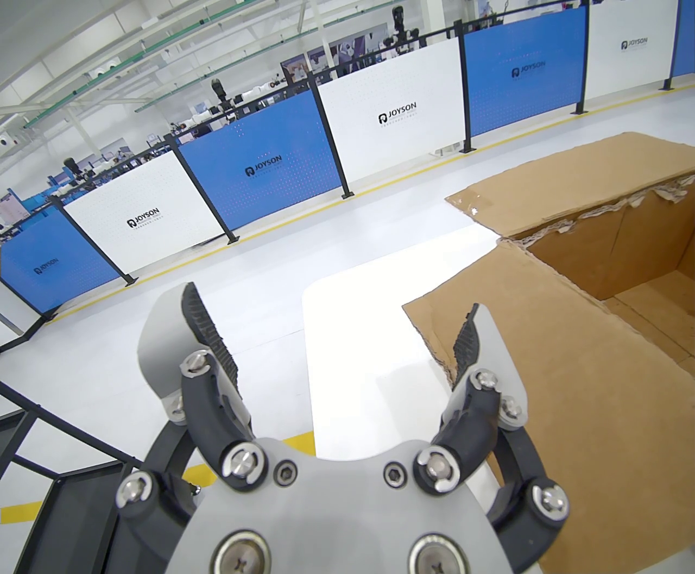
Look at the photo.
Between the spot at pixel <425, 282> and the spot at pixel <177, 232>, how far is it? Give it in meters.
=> 2.98 m
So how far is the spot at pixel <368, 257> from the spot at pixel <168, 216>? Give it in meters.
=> 2.18 m
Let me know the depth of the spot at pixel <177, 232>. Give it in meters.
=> 2.72 m
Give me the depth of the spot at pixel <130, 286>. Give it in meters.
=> 2.80 m
